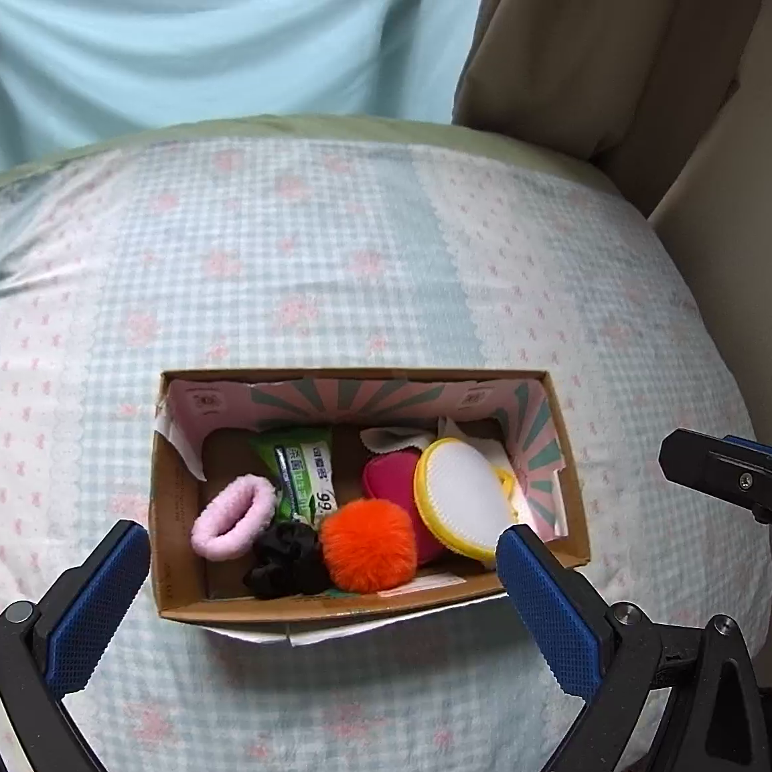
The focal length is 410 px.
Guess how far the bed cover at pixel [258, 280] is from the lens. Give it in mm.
~443 millimeters
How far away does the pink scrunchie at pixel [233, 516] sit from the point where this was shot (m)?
~0.301 meters
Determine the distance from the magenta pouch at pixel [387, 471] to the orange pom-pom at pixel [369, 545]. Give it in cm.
~7.4 centimeters
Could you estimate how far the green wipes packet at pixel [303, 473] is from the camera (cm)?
~32.3 centimeters
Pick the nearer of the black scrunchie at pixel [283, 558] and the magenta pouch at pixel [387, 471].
the black scrunchie
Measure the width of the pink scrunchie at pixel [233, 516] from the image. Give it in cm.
~4.5 centimeters
